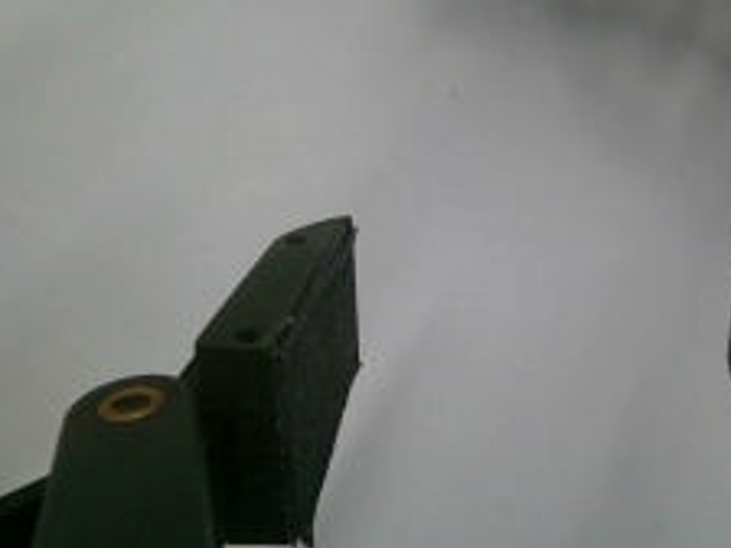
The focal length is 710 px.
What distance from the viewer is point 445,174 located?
8.31 inches

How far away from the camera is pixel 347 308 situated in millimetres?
103

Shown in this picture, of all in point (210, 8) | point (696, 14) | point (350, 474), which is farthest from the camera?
point (696, 14)

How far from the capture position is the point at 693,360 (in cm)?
19.9

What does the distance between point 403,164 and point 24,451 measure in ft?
0.387

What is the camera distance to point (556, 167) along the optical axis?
0.723 ft

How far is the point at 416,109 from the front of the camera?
22.0 cm

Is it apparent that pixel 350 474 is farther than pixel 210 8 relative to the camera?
No

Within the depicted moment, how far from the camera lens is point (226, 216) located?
0.631ft

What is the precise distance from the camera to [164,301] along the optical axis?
0.179m

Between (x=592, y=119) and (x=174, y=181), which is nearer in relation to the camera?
(x=174, y=181)

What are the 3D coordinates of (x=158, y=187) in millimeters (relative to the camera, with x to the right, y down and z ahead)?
(-52, -22, 192)

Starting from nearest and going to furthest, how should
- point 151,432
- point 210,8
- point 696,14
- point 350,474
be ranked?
point 151,432 → point 350,474 → point 210,8 → point 696,14

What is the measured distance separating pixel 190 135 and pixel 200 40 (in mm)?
34

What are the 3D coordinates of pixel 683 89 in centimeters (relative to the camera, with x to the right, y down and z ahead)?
(11.9, -6.9, 24.9)

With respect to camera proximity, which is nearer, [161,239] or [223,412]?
[223,412]

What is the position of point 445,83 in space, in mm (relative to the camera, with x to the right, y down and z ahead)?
(26, -62, 227)

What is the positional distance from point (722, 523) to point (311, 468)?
14.4cm

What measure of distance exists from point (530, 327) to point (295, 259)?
0.115 meters

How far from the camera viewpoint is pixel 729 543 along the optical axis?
0.578ft

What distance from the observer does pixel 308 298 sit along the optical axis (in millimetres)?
85

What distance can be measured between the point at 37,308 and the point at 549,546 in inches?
5.19

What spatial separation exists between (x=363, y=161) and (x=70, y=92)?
7.9 cm
